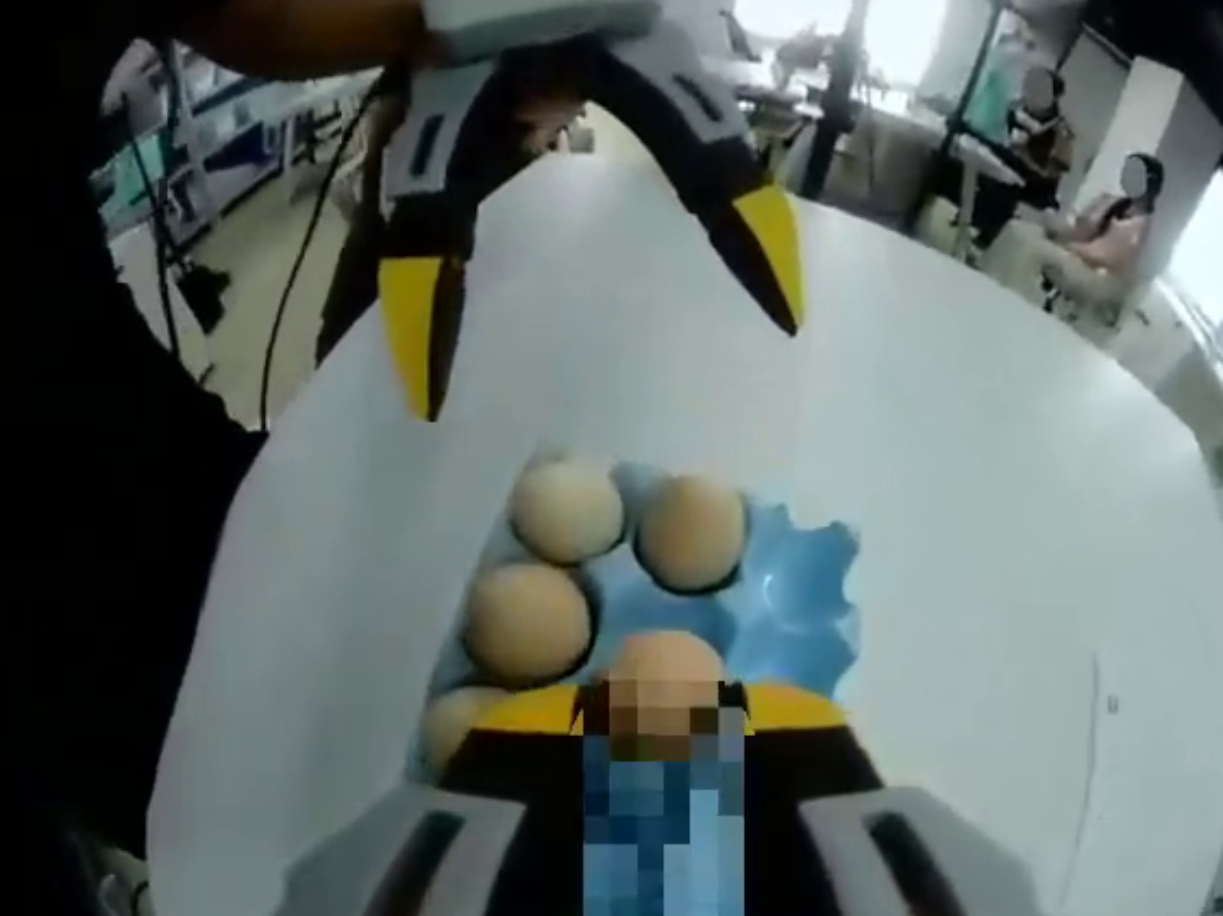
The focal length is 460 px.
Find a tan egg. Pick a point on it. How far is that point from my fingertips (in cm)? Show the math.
Where the fingertips would meet: pixel (698, 656), depth ≈ 12.8 cm
Tan egg: pixel (690, 534), depth ≈ 16.3 cm
Ahead = object depth - fingertip depth = 16.3 - 12.8 = 3.5 cm
Right of the fingertips ≈ 0.0 cm
Down from the fingertips ≈ -3.2 cm
Straight-line distance = sqrt(ahead^2 + right^2 + down^2) = sqrt(3.5^2 + 0.0^2 + (-3.2)^2) = 4.7 cm
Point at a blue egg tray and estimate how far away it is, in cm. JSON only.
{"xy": [782, 621], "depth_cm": 16.9}
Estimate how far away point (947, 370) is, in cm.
30.4
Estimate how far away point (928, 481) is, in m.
0.242
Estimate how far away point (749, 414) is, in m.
0.253
